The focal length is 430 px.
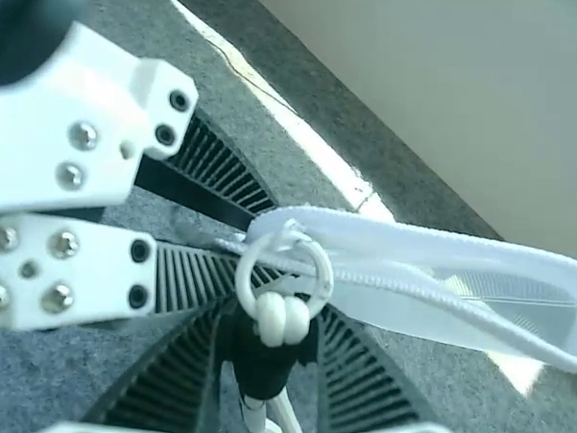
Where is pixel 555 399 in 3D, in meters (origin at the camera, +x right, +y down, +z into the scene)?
(0.236, 0.162, 0.378)

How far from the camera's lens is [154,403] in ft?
0.27

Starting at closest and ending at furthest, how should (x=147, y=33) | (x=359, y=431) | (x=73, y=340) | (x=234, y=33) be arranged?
(x=359, y=431), (x=73, y=340), (x=147, y=33), (x=234, y=33)

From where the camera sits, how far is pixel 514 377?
371 millimetres

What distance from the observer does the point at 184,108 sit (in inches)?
4.98

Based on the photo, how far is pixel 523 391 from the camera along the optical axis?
367 mm

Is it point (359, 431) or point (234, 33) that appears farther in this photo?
point (234, 33)

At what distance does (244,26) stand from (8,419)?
44.8 cm

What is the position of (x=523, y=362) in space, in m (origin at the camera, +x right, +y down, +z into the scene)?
(0.212, 0.132, 0.387)

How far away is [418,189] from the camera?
47.1cm

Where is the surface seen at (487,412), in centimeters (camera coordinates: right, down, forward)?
(15.6, 15.4, 33.7)

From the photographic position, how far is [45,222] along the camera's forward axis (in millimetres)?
87

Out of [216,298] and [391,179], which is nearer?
[216,298]

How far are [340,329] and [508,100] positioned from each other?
409 mm

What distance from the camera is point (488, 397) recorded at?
0.35m

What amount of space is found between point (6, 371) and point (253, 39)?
41.3 cm

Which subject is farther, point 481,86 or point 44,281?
point 481,86

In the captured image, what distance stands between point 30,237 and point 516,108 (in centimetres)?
45.4

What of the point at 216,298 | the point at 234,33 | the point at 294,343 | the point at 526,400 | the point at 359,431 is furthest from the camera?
the point at 234,33

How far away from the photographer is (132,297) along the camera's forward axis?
0.11 meters

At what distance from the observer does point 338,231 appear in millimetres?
123

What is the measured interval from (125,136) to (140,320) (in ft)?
0.15

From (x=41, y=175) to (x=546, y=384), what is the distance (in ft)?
1.44
